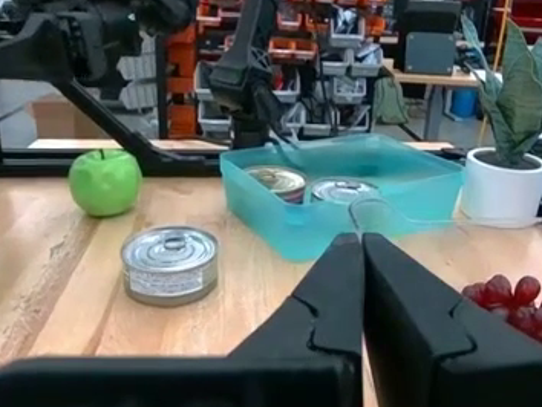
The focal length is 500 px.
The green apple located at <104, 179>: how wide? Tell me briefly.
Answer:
The span of the green apple located at <104, 179> from edge to edge is 7.7 cm.
